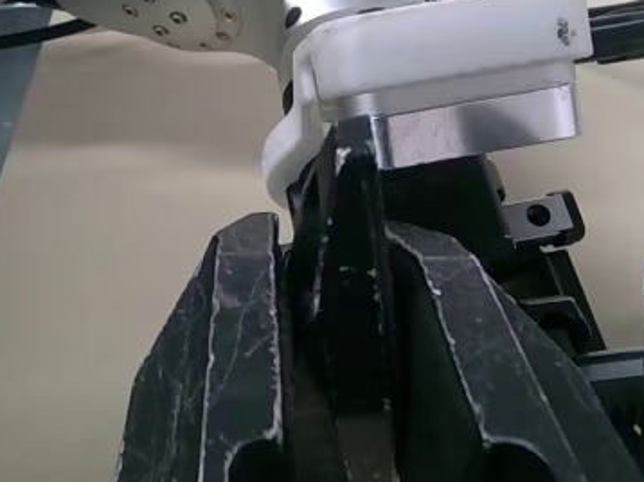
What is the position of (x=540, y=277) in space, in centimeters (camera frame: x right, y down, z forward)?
(4.7, 0.8, 15.9)

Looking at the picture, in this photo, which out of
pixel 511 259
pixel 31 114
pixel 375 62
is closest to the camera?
pixel 375 62

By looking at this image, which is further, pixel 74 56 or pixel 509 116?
pixel 74 56

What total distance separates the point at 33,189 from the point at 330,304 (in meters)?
0.205

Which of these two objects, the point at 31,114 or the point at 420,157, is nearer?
the point at 420,157

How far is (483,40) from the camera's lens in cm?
10.8

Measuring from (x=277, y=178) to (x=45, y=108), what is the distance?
154 mm

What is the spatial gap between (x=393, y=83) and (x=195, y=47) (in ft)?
0.444

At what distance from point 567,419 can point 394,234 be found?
31 millimetres

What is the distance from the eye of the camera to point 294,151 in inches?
6.19

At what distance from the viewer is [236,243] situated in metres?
0.082

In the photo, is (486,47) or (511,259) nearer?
(486,47)

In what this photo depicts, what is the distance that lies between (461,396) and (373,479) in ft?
0.085

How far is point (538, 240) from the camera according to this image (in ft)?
0.516

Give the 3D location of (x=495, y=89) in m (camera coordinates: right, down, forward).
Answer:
(0.027, -0.024, 0.112)

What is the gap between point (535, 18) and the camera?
0.357 feet

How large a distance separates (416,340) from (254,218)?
0.080 ft

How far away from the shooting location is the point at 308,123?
144 millimetres

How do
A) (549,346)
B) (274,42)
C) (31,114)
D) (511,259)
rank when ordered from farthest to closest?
(31,114) > (274,42) > (511,259) > (549,346)

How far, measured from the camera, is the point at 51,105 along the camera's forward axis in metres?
0.277

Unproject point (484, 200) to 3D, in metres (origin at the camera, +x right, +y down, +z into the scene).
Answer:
(0.034, -0.009, 0.148)

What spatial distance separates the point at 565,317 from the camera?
0.135m

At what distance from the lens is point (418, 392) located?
77 millimetres
